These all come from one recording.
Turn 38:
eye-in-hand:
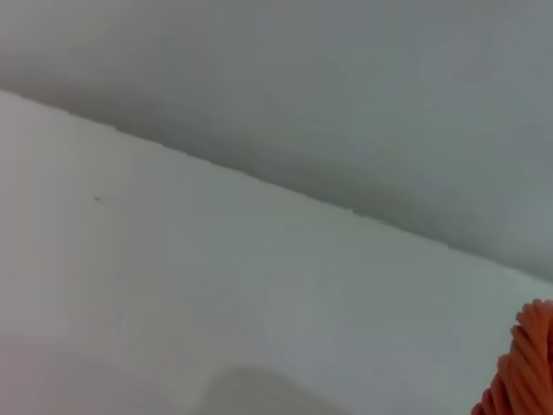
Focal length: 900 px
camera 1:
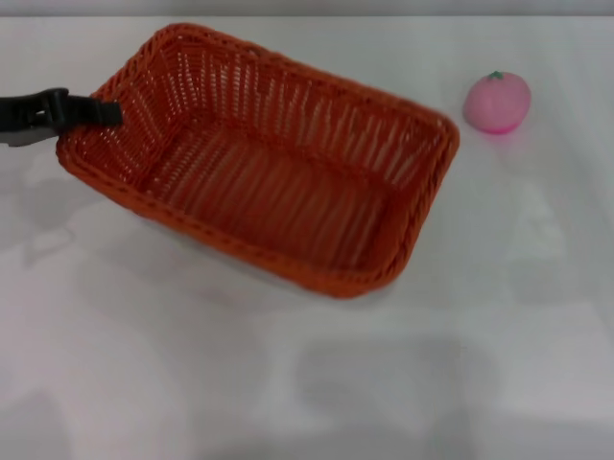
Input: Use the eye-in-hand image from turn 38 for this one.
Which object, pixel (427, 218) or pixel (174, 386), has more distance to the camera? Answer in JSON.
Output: {"result": "pixel (427, 218)"}
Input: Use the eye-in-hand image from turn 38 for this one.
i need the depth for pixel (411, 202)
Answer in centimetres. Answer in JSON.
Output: {"result_cm": 51.9}
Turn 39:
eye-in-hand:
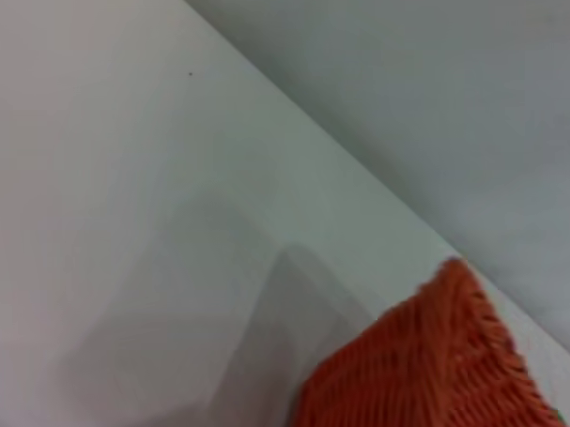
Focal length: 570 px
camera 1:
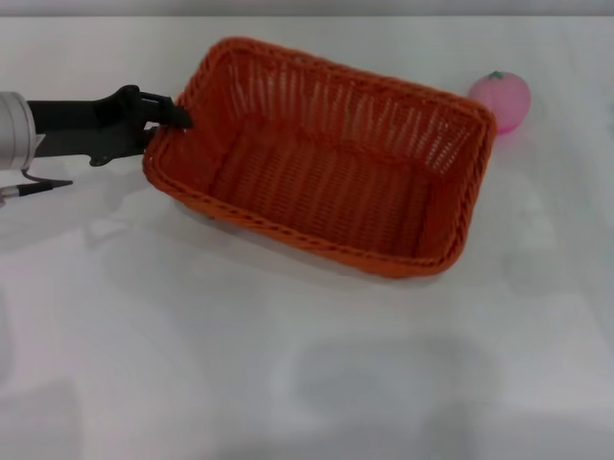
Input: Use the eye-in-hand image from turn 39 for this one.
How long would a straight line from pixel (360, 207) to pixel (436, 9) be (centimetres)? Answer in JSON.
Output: {"result_cm": 14.3}
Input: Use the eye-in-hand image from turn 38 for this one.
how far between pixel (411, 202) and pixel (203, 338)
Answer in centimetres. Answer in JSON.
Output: {"result_cm": 19.0}
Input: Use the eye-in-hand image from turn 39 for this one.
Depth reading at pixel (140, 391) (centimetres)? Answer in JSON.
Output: {"result_cm": 22.9}
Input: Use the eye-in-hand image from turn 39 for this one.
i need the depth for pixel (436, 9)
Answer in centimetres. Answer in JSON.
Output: {"result_cm": 34.0}
